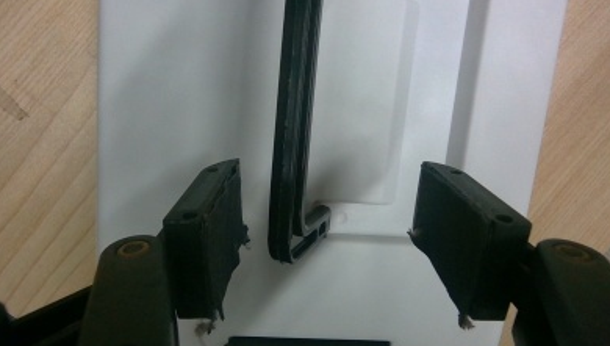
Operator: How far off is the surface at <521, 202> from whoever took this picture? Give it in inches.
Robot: Estimated at 5.8 in.
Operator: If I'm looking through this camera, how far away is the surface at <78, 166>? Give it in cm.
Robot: It's roughly 15.0 cm from the lens.
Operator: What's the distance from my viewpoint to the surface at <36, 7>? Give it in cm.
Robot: Roughly 14.0 cm from the viewpoint.
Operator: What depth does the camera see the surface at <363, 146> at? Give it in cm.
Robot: Its depth is about 13.8 cm.
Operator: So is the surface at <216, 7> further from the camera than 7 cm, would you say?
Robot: yes
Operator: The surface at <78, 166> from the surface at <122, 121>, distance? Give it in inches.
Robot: The distance is about 1.5 in.
